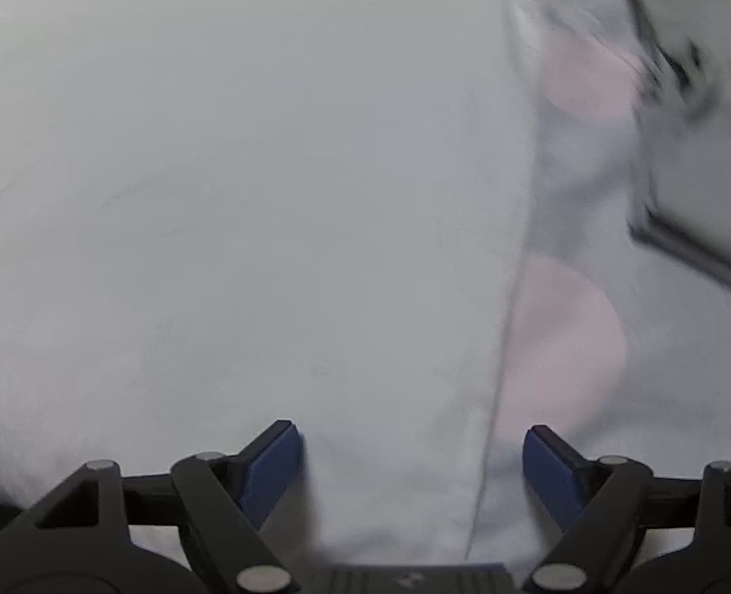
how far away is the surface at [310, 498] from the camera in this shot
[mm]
150 millimetres, roughly.
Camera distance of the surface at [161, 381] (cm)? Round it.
17 centimetres, roughly.
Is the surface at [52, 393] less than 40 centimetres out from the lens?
Yes.
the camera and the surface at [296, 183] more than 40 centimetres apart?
No.
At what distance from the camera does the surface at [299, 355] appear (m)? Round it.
Close to 0.17 metres.
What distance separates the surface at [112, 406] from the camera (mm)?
About 163 millimetres from the camera.
